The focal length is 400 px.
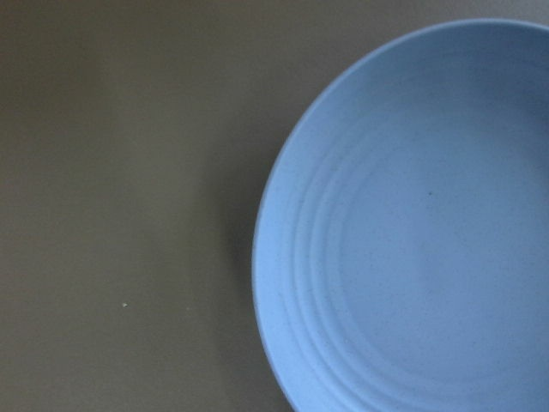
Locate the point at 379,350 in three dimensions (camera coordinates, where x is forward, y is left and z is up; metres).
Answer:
(0.206, -0.054, -0.073)

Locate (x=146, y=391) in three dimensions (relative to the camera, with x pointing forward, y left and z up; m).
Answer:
(0.197, 0.064, -0.091)

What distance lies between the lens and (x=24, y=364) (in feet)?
0.629

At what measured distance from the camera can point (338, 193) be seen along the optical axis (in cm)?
20.0

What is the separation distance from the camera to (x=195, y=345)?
199 mm

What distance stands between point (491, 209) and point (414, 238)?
4.5cm

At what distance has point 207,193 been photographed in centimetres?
19.9

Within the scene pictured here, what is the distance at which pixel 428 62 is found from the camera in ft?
0.632

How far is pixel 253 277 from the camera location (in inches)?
7.14

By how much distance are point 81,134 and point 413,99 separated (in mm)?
164

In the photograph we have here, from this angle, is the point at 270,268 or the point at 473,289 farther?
the point at 473,289

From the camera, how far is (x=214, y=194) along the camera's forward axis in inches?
7.87

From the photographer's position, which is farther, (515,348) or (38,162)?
(515,348)

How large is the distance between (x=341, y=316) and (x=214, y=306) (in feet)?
0.211

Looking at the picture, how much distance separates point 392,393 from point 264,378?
6.7 cm

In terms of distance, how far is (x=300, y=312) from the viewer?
0.196m

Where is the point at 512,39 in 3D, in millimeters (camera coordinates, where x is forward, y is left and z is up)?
(192, -115, 82)

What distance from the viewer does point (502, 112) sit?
20.6 cm

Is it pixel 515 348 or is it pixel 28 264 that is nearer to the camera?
pixel 28 264

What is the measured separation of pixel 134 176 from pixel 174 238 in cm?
3.6
